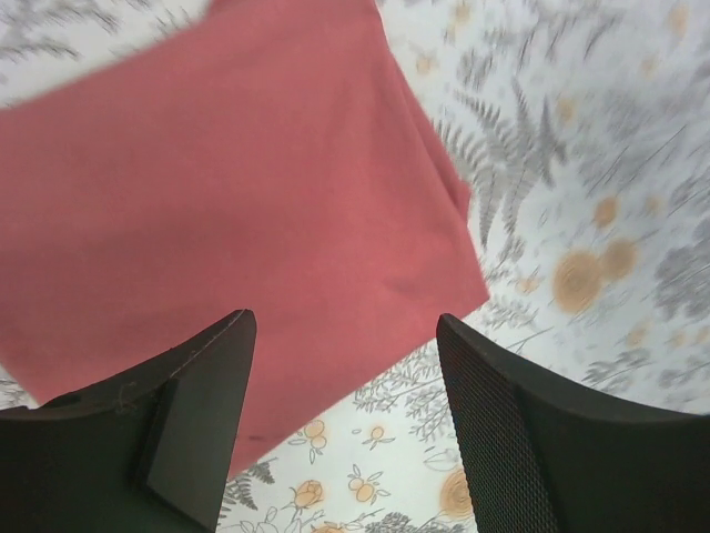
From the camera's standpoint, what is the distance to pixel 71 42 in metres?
0.207

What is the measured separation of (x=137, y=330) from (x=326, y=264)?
0.110 meters

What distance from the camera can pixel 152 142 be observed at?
0.223m

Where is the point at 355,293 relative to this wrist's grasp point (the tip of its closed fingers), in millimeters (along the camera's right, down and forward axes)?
(7, -4, 117)

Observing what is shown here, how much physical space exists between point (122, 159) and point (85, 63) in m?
0.047

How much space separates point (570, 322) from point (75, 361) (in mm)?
321

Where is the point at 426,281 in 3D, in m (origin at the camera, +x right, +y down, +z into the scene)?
(0.051, 0.007, 0.277)

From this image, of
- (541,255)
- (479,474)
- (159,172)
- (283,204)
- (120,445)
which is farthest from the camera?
(541,255)

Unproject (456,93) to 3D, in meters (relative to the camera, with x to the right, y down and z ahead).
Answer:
(0.068, -0.110, 0.269)

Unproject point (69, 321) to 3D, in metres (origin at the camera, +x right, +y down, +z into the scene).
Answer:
(-0.143, 0.026, 0.222)

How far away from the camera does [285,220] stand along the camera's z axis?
0.248 m

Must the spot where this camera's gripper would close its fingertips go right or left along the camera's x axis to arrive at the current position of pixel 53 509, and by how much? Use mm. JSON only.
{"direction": "left", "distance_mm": 36}

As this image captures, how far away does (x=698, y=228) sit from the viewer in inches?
13.57

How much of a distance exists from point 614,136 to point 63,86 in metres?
0.344

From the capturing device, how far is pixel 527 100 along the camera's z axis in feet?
0.931

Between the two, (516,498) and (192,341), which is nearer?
(516,498)

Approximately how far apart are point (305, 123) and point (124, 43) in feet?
0.319

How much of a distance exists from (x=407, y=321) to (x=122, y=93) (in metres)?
0.204

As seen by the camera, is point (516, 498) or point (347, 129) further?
point (347, 129)

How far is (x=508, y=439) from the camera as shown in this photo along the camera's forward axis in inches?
3.29

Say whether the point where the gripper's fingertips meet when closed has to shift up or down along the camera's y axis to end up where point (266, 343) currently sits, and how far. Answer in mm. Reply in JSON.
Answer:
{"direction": "down", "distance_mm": 25}

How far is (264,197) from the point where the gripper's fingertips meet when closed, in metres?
0.119

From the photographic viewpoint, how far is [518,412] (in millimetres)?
79

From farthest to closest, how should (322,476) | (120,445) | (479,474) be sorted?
1. (322,476)
2. (479,474)
3. (120,445)

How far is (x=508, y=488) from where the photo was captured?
0.084 meters

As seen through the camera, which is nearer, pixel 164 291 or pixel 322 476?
pixel 164 291

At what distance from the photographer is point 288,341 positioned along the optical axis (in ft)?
0.845
